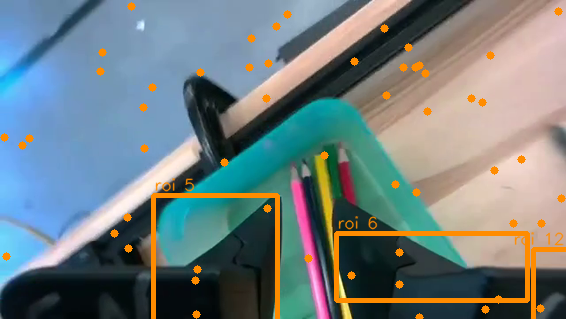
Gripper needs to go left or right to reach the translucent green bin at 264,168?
Left for the translucent green bin at 264,168.
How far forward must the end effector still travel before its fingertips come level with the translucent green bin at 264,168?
Something like 86 millimeters.
